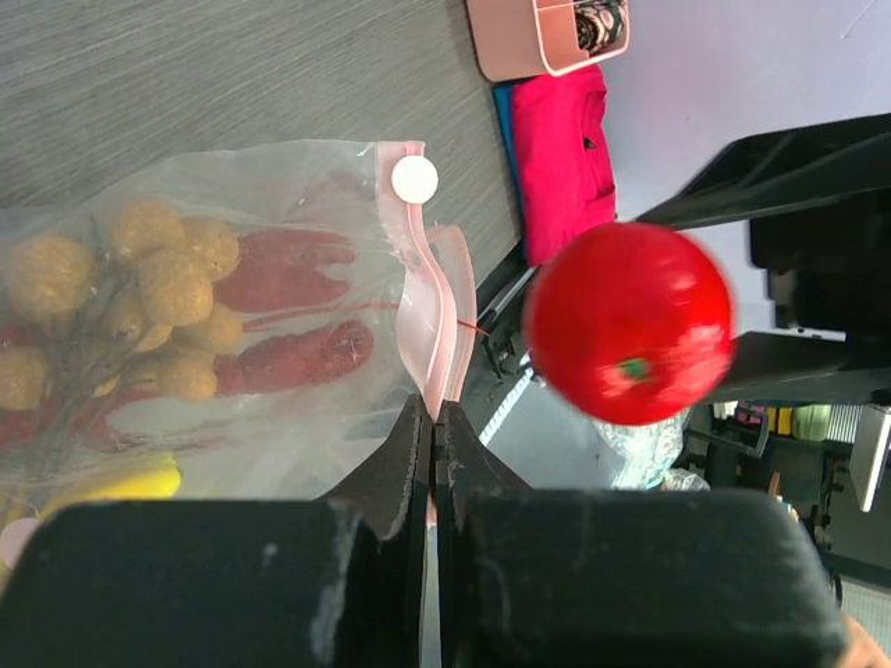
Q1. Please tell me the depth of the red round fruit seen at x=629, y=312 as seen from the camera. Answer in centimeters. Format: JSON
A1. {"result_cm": 17.8}

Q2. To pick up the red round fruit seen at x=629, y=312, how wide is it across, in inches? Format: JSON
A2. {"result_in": 2.9}

